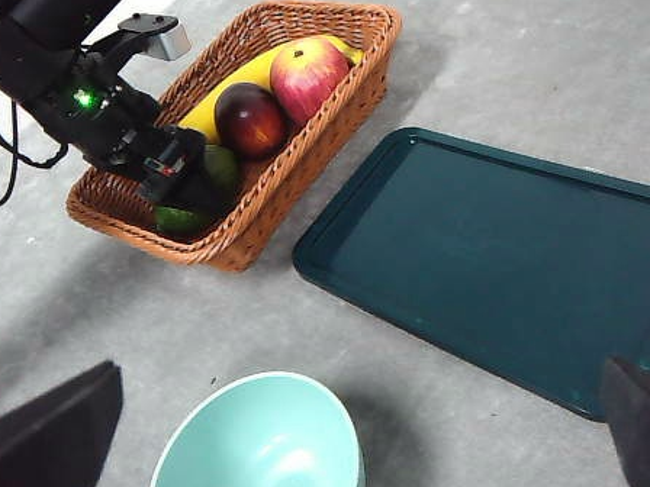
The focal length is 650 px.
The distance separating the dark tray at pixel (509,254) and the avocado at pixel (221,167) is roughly 9.3 inches.
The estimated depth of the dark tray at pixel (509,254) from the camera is 17.1 inches.
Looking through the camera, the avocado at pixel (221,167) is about 20.7 inches away.
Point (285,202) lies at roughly 20.6 inches from the camera.
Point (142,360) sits 19.8 inches from the camera.
